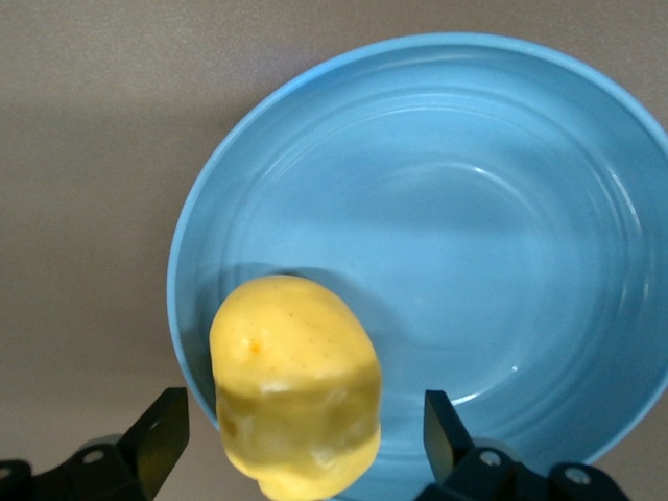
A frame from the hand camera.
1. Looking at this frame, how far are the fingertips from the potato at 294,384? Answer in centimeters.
3.5
